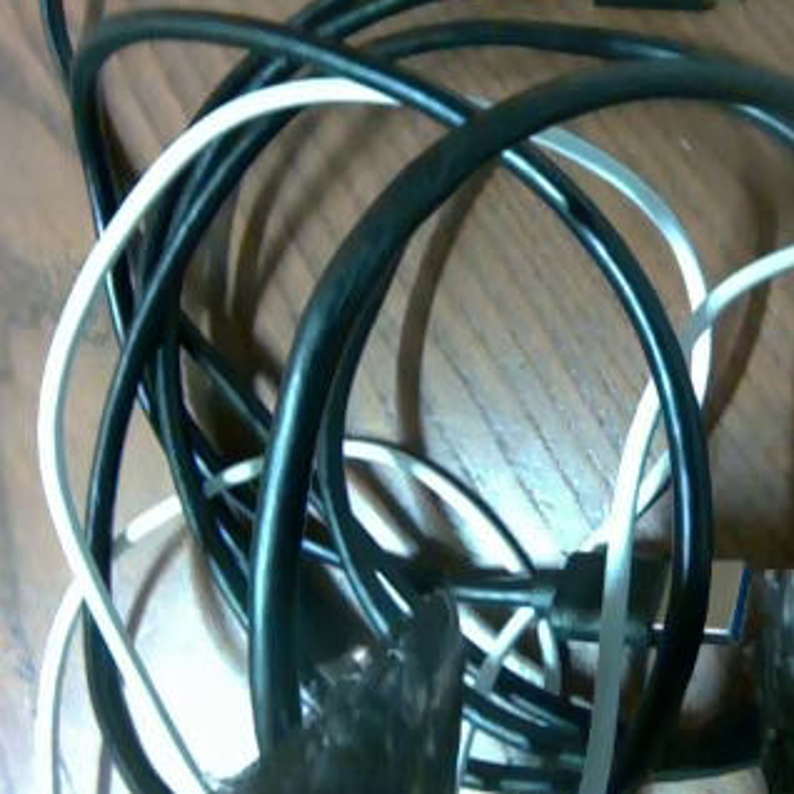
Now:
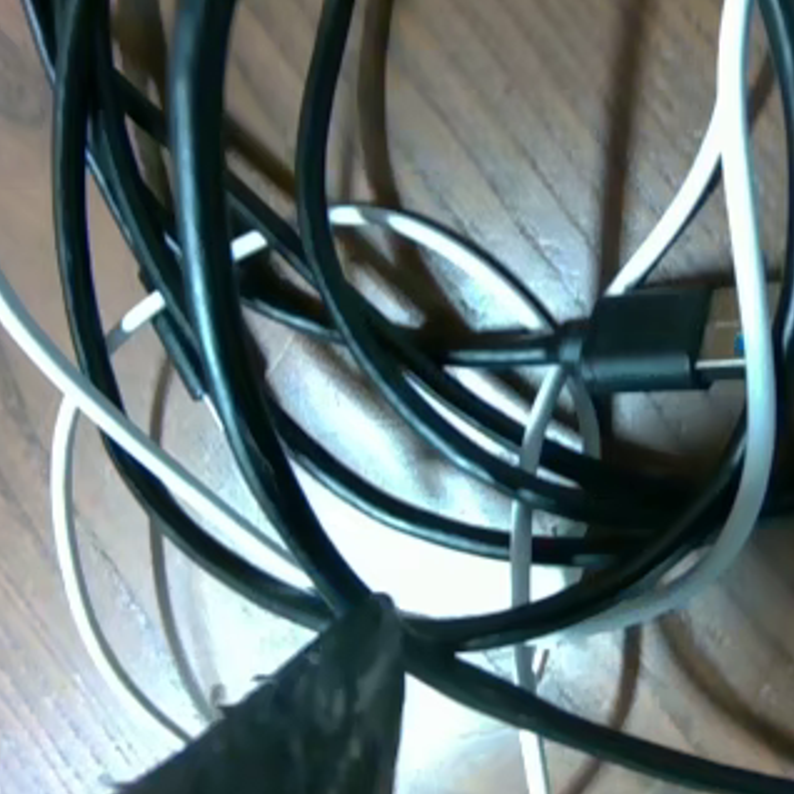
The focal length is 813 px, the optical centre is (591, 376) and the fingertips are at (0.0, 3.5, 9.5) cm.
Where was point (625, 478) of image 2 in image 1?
[575, 712]
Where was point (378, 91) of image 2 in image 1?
[416, 354]
